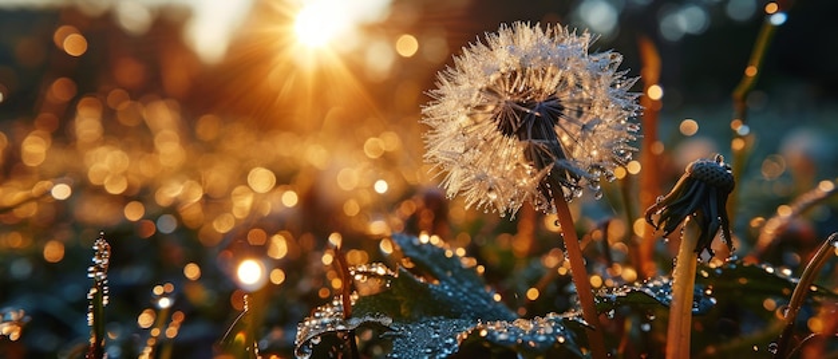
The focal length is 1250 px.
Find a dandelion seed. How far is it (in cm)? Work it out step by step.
Pixel: (530, 119)
Opposite edges: (426, 149), (632, 93)
Apparent size = sqrt((632 - 426)^2 + (149 - 93)^2) = 213 px
Physical size ≈ 4.4 cm
Distance = focal length * physical size / apparent size = 1250 * 4.4 / 213 = 25.8 cm
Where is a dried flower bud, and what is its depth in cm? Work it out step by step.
Pixel: (698, 201)
Opposite edges: (668, 235), (726, 164)
Apparent size = sqrt((726 - 668)^2 + (235 - 164)^2) = 92 px
Physical size ≈ 1.7 cm
Distance = focal length * physical size / apparent size = 1250 * 1.7 / 92 = 23.1 cm
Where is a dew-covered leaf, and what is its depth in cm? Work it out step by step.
Pixel: (433, 288)
Opposite edges: (366, 276), (514, 314)
Apparent size = sqrt((514 - 366)^2 + (314 - 276)^2) = 153 px
Physical size ≈ 3.4 cm
Distance = focal length * physical size / apparent size = 1250 * 3.4 / 153 = 27.8 cm
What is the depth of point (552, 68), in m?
0.256
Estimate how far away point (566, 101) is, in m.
0.254
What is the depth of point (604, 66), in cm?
25.7
